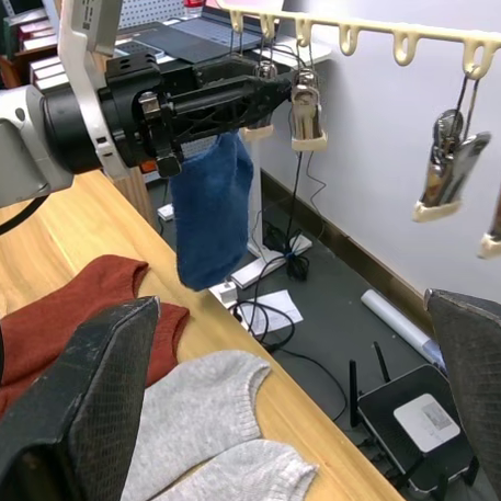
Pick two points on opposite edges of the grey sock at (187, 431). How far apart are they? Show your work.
Physical span ≈ 7.0 cm
Edge pixels: (159, 382), (204, 460)
Apparent span = √((204 − 159)² + (460 − 382)²) = 90 px
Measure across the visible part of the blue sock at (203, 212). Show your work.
Physical span ≈ 6.6 cm
Edge pixels: (174, 215), (247, 208)
Apparent span = √((247 − 174)² + (215 − 208)²) = 73 px
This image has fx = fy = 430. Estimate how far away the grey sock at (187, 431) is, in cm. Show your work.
Distance = focal length × physical span ÷ apparent span = 430 × 7.0 ÷ 90 = 33.4 cm
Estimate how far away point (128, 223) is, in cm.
51.6
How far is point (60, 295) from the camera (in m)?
0.418
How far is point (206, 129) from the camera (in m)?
0.244
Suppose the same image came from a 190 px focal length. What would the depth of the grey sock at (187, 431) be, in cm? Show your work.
Distance = focal length × physical span ÷ apparent span = 190 × 7.0 ÷ 90 = 14.8 cm
